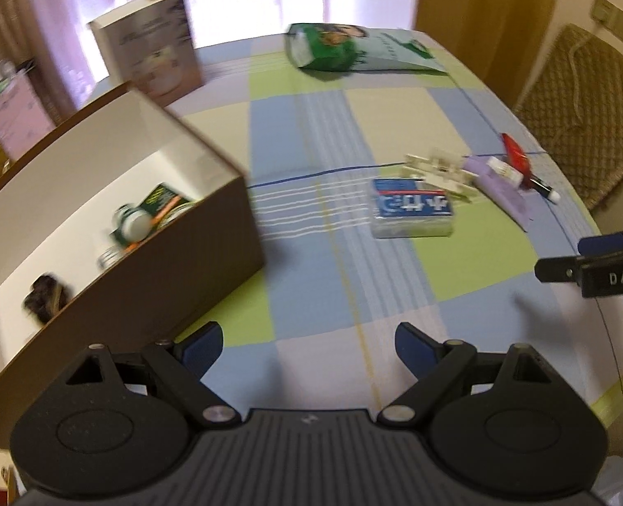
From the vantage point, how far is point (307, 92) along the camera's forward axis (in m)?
0.421

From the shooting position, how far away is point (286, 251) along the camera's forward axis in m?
0.286

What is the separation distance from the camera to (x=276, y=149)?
0.357m

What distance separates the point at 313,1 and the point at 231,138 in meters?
1.256

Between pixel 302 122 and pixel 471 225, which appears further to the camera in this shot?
pixel 302 122

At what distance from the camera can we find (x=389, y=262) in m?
0.279

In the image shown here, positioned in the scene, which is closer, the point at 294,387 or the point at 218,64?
the point at 294,387

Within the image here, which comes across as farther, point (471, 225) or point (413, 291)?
point (471, 225)

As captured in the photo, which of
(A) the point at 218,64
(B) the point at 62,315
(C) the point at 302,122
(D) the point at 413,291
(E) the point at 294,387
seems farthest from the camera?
(A) the point at 218,64

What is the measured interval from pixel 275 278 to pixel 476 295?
189 mm

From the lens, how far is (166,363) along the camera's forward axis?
0.259 feet

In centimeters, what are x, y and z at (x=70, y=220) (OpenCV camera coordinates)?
(-31.4, -4.2, 30.8)

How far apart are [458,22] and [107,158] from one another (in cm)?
84.3

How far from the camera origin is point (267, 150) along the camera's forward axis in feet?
1.169

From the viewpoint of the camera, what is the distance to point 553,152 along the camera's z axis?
665mm

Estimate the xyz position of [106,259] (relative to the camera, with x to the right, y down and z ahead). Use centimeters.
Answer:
(-20.1, 0.6, 25.3)

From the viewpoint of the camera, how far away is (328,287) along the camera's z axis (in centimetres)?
26.7

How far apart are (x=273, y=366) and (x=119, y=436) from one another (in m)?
0.194

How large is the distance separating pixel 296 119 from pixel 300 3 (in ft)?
3.983

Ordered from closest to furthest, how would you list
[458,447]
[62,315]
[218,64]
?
[458,447] < [62,315] < [218,64]

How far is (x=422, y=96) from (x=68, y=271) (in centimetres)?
55.3

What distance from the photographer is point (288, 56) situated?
0.487m

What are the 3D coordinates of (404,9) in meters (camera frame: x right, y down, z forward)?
(0.242, -0.624, 0.576)
